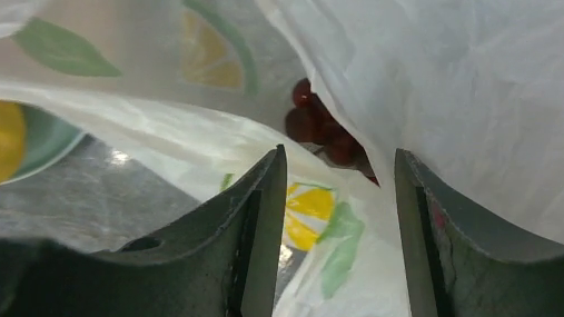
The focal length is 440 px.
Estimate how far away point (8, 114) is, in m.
0.244
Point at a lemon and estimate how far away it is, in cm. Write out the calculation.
Pixel: (8, 119)
Opposite edges: (8, 102), (8, 178)
Apparent size = 178 - 102 = 76 px
True size: about 4.4 cm
Depth = focal length * true size / apparent size = 440 * 4.4 / 76 = 25.5 cm
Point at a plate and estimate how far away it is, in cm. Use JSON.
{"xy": [52, 137], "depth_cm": 27.9}
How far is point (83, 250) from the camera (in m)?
0.302
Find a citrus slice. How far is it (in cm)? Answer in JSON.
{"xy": [309, 202], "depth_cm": 20.3}
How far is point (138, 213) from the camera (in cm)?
29.8
